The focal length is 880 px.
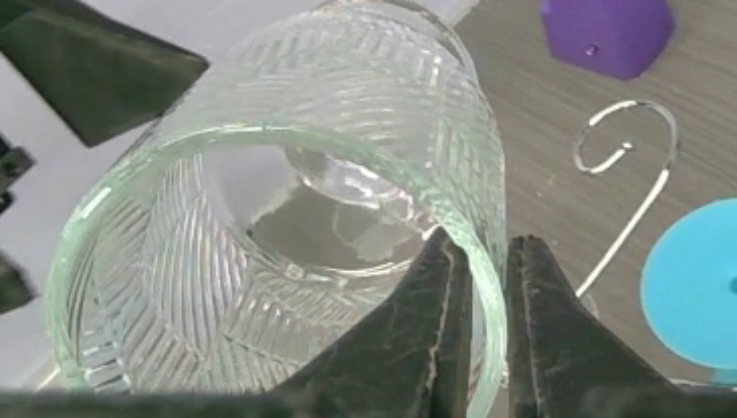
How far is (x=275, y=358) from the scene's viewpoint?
0.170 metres

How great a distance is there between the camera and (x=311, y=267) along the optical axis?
18.1 centimetres

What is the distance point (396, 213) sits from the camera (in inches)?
7.20

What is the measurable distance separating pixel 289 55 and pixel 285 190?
0.126 ft

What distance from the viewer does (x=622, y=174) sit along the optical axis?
0.771 metres

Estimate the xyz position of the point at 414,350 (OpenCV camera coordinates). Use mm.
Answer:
(5, 15, 93)

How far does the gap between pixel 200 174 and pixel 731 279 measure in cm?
23.2

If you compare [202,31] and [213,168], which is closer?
[213,168]

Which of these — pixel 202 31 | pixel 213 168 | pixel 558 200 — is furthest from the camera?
pixel 202 31

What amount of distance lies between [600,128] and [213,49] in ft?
1.318

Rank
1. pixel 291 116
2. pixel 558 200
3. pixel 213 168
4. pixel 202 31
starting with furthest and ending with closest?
pixel 202 31, pixel 558 200, pixel 213 168, pixel 291 116

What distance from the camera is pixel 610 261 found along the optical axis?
73.3 cm

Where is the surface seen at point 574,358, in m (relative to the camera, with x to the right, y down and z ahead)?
(0.021, 0.015, 0.088)

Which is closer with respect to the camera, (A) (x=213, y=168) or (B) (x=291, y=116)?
(B) (x=291, y=116)

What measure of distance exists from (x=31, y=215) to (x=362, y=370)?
2.848 ft

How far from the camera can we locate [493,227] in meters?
0.132

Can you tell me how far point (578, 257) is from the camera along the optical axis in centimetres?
75.0

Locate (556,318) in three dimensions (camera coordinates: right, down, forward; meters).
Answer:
(0.022, 0.013, 0.100)

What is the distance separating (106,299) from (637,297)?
2.037ft

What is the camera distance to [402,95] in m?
0.142

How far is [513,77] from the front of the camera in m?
0.896

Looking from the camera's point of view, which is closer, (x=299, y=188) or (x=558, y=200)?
(x=299, y=188)

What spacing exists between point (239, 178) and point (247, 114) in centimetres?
4.7
